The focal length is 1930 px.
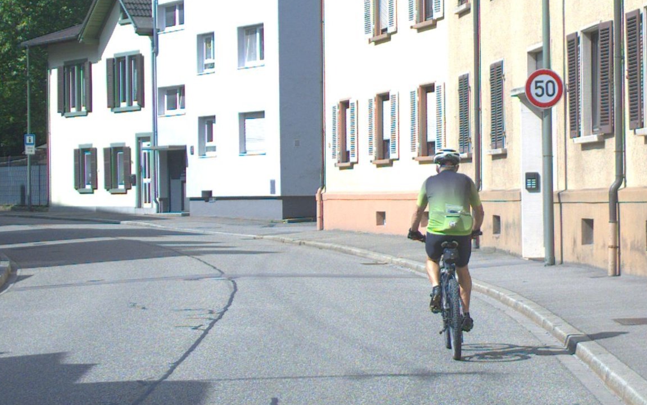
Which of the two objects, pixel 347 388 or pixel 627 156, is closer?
pixel 347 388

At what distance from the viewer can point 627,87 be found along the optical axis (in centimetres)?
2595

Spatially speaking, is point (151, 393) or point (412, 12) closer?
point (151, 393)

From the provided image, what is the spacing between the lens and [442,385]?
573 inches

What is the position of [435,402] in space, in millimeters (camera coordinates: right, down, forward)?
(783, 1383, 13402)

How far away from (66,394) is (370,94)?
110 feet

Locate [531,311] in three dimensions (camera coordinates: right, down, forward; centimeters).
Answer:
(237, 123, 2190)

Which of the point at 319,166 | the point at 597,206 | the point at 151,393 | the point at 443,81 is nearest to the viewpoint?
the point at 151,393

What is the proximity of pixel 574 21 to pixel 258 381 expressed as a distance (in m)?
15.7

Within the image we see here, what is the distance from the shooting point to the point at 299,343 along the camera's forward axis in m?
18.1

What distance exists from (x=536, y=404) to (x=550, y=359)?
337 centimetres

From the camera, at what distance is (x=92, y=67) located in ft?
248

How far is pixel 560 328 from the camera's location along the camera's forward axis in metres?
19.2

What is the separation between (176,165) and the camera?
68.7 m

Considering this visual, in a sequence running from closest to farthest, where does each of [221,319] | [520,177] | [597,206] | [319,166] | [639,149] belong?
[221,319], [639,149], [597,206], [520,177], [319,166]

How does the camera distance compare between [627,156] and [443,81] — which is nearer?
[627,156]

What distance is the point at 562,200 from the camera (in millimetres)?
31623

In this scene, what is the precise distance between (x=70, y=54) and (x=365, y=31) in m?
31.3

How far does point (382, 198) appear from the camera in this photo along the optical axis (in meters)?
45.8

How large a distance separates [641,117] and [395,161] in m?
20.0

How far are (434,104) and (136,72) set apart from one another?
31.6 m

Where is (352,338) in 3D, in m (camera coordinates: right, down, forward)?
(0.28, 1.31, 18.71)

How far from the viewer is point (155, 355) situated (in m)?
17.0
